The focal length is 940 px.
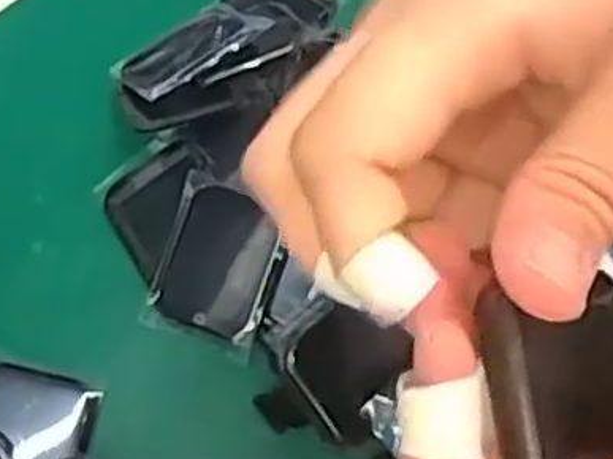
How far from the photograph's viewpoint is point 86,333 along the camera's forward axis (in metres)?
0.26

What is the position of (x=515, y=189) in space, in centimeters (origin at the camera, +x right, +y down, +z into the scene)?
(3.5, -0.7, 15.9)

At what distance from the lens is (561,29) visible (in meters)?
0.16

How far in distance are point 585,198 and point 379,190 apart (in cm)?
3.5

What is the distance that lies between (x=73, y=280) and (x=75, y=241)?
0.01m

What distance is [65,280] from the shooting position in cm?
26.4

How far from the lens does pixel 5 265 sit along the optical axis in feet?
0.87

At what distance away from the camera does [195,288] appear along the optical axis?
0.26 metres

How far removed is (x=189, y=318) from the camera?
0.26 metres

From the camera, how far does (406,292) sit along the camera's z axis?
0.530 ft

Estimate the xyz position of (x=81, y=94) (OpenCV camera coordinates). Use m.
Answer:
(-0.072, -0.043, 0.300)

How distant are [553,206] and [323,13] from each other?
0.18 m

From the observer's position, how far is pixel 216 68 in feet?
0.93

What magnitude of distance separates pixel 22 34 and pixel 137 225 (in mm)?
82

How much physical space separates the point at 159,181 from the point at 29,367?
0.213 ft

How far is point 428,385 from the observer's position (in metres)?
0.14

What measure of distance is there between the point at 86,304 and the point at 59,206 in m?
0.04

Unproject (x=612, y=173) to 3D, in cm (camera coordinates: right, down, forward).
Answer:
(5.2, -0.9, 15.9)
